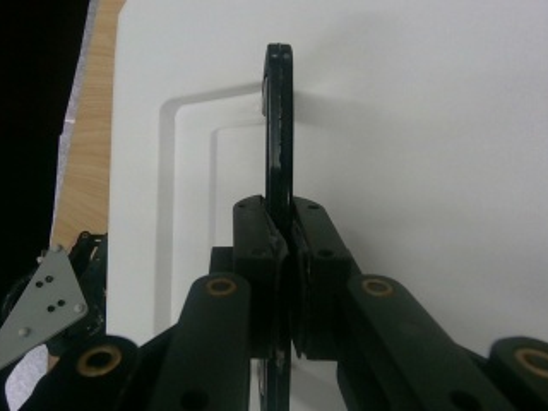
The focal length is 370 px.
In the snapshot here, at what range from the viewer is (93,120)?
0.422 meters

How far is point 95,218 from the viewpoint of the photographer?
415 millimetres

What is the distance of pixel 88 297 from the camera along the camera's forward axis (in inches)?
11.58

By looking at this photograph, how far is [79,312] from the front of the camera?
24.4 cm

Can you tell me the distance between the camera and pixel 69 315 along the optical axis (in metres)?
0.242

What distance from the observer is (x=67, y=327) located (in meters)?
0.240

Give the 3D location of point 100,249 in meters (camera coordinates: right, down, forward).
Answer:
(-0.157, 0.040, 0.324)

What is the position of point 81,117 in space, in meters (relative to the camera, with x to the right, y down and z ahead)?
(-0.233, -0.107, 0.431)

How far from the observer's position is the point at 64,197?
442mm

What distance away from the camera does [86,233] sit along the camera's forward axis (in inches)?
13.08

